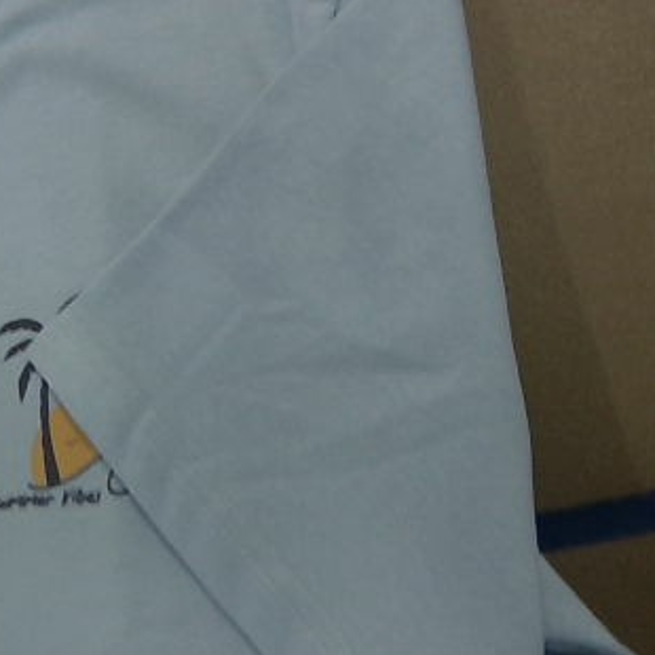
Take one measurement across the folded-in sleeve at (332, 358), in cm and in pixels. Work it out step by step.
Real span ≈ 13.7 cm
Edge pixels: (62, 400), (507, 332)
Span in pixels = √((507 − 62)² + (400 − 332)²) = 450 px
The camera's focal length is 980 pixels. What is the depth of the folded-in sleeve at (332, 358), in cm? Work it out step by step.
Depth = focal length × real span ÷ span in pixels = 980 × 13.7 ÷ 450 = 29.8 cm
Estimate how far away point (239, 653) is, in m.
0.27
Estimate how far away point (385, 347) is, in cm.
27.5
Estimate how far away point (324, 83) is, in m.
0.31
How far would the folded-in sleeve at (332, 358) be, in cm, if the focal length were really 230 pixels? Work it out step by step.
Depth = focal length × real span ÷ span in pixels = 230 × 13.7 ÷ 450 = 7.0 cm
